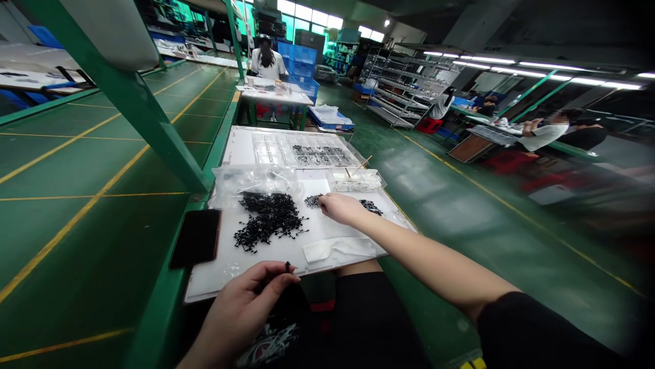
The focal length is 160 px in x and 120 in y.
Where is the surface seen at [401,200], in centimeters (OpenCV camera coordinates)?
(89.5, 24.8, 184.3)

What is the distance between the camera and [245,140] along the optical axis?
0.743 metres

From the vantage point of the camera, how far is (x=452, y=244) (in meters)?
1.571

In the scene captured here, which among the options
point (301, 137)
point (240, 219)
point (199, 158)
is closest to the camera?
point (240, 219)

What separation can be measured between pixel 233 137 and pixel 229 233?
24.07 inches

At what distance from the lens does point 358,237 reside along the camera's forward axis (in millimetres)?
451

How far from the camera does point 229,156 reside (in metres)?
0.638

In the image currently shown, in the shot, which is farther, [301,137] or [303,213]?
[301,137]

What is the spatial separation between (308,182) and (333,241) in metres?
0.294

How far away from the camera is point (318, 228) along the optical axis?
0.447 metres

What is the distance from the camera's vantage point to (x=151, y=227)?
0.462m

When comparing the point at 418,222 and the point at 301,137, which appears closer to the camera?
the point at 301,137

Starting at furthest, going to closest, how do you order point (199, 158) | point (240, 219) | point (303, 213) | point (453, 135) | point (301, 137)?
point (453, 135)
point (301, 137)
point (199, 158)
point (303, 213)
point (240, 219)

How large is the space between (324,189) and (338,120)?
134.1cm

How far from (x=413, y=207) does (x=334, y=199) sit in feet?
5.910

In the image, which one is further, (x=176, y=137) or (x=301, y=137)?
(x=301, y=137)

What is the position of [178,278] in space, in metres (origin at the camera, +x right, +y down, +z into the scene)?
(-0.289, 0.247, 0.311)

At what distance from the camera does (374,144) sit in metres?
2.849

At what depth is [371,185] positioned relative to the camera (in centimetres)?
60.5

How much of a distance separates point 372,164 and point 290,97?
1.472 m

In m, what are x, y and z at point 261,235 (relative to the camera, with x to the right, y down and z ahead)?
(-0.158, 0.169, 0.396)

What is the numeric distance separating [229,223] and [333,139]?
809 mm

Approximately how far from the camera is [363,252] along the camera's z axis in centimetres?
41.3
